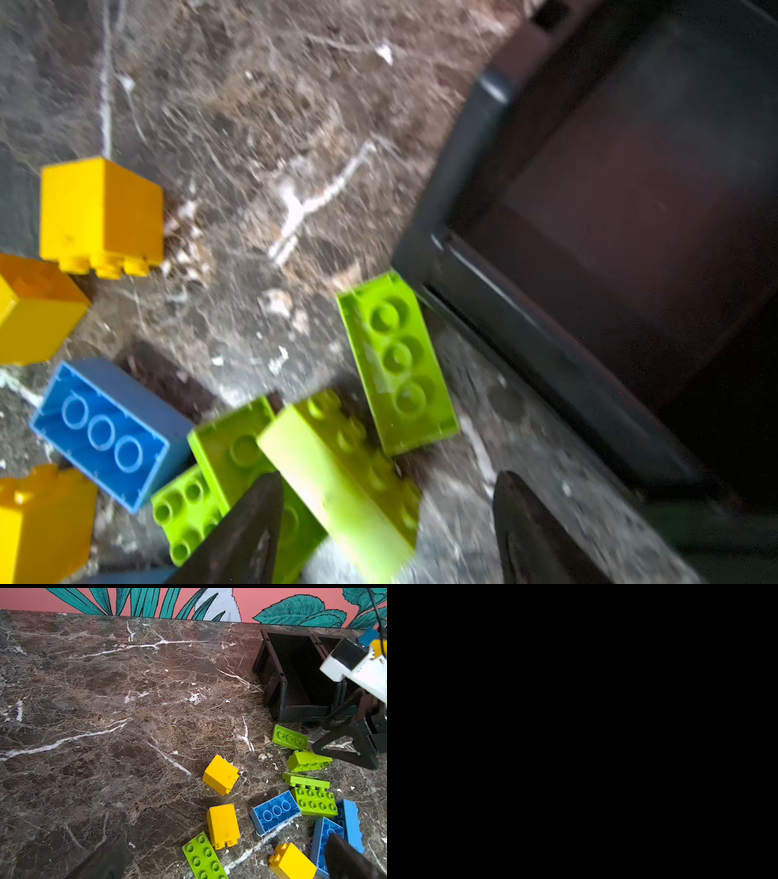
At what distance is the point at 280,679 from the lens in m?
0.326

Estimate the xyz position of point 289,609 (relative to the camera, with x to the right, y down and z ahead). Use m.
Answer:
(0.289, -0.347, 0.565)

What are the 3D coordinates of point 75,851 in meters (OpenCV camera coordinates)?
(-0.131, 0.125, 0.258)

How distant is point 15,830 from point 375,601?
0.989 meters

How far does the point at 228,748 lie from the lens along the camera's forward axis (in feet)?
1.114

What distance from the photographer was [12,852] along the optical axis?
0.840 ft

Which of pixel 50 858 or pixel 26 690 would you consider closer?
pixel 50 858

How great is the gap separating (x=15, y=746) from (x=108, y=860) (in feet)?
1.022

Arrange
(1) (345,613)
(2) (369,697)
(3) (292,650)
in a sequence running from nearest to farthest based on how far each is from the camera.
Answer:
(2) (369,697) < (3) (292,650) < (1) (345,613)

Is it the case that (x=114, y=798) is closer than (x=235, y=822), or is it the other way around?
(x=235, y=822)

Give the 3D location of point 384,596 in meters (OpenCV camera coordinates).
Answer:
(0.617, -0.414, 0.563)

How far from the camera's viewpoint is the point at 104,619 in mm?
482

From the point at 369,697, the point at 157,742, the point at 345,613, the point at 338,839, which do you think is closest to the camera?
the point at 338,839

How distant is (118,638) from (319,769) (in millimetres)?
461

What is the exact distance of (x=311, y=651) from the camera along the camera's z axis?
392 mm

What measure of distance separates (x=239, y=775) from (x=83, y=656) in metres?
0.357

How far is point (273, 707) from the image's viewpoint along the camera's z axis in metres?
0.373

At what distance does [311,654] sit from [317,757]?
215mm

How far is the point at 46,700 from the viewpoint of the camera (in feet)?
1.184

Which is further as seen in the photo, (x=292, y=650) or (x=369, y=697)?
(x=292, y=650)

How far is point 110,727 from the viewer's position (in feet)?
1.128

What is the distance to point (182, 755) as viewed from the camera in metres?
0.327

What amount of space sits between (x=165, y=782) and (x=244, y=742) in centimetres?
14.6
